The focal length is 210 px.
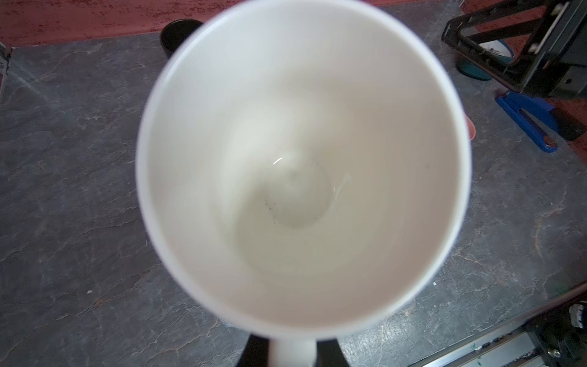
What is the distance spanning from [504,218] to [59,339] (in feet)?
2.373

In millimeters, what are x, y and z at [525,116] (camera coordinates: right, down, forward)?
(526, -137, 464)

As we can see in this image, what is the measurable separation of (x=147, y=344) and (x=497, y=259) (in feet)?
1.847

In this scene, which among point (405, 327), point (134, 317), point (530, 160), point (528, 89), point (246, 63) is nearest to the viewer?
point (246, 63)

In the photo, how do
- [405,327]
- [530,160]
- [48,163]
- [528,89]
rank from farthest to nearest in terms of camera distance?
[530,160]
[48,163]
[405,327]
[528,89]

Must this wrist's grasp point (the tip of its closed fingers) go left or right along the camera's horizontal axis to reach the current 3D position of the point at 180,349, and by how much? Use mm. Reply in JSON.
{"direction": "left", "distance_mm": 148}

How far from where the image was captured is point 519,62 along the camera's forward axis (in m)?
0.155

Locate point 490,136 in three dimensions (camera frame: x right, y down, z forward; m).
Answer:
(0.437, -0.094, 0.453)

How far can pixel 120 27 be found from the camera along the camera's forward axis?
1.552ft

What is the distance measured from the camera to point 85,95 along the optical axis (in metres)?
0.401

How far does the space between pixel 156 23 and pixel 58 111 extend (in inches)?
10.73

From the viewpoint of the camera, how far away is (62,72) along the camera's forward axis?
41.5 centimetres

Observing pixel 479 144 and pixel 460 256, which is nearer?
pixel 460 256

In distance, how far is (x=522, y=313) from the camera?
1.087ft

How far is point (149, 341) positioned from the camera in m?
0.278

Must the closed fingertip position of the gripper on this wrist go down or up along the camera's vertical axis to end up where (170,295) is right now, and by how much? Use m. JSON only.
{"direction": "down", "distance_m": 0.102}

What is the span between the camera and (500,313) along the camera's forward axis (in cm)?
32.8

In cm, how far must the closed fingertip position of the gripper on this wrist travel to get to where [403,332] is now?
31.4

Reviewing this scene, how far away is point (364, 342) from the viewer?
298mm

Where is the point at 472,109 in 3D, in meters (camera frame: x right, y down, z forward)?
(0.418, -0.157, 0.477)

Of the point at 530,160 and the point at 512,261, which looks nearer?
the point at 512,261

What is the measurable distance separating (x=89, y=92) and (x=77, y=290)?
0.340m

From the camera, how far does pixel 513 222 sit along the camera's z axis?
385mm

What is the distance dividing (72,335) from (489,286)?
0.622m

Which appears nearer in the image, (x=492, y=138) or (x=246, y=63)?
(x=246, y=63)

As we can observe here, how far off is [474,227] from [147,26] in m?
0.799

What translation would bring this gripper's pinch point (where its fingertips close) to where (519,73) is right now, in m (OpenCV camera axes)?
(0.173, -0.127, 0.062)
